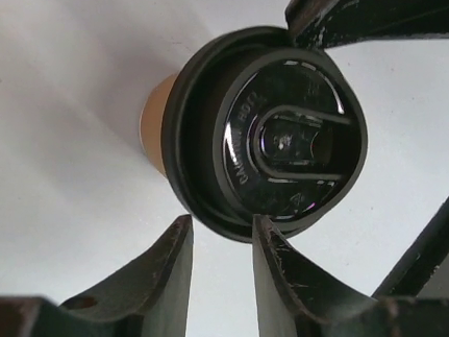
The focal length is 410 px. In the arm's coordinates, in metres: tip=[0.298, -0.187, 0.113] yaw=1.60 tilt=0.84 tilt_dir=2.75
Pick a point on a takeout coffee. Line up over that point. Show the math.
Takeout coffee: pixel (265, 146)
Where the gripper would land: (215, 220)
Error right in the picture ≈ 0.017 m
Error up in the picture ≈ 0.028 m
Picture right, in the arm's axes = (cos(yaw), sin(yaw)) = (cos(1.60), sin(1.60)) = (-0.029, 1.000)
Picture up, in the arm's axes = (-sin(yaw), cos(yaw)) = (-1.000, -0.029)
Move = error right · picture right + error up · picture up = 0.017 · (-0.029, 1.000) + 0.028 · (-1.000, -0.029) = (-0.028, 0.016) m
Goal = tip + move = (0.298, -0.187) + (-0.028, 0.016) = (0.270, -0.171) m
Length of the move = √((-0.028)² + 0.016²) = 0.032 m
Lined up before the move (within 0.02 m)? 0.032 ≥ 0.02, so no
